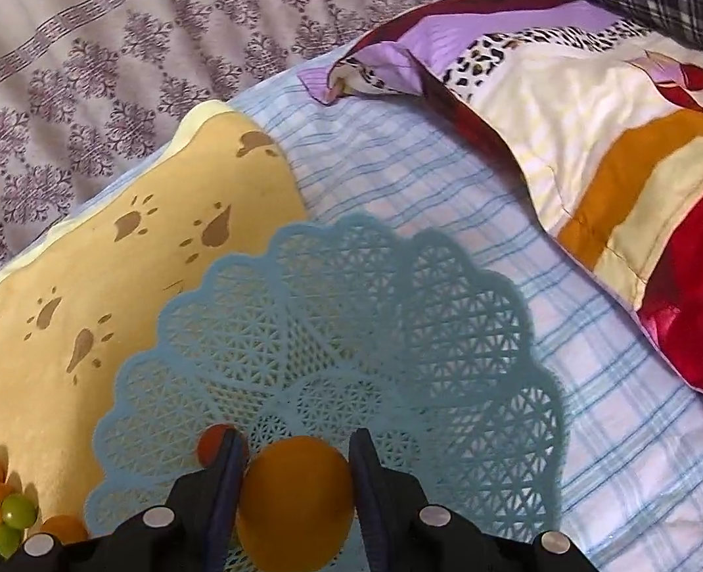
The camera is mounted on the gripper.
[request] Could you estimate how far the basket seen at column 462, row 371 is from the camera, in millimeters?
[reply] Approx. 159 millimeters
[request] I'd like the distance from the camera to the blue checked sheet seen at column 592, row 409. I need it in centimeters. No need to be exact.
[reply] Approx. 16 centimeters
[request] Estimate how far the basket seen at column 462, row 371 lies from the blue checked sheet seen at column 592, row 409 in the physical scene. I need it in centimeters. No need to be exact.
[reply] Approx. 7 centimeters
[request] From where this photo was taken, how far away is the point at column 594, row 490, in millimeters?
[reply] Approx. 135 millimeters
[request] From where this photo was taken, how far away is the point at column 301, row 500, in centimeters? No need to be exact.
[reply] Approx. 9 centimeters
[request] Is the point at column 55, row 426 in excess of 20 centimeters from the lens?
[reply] Yes
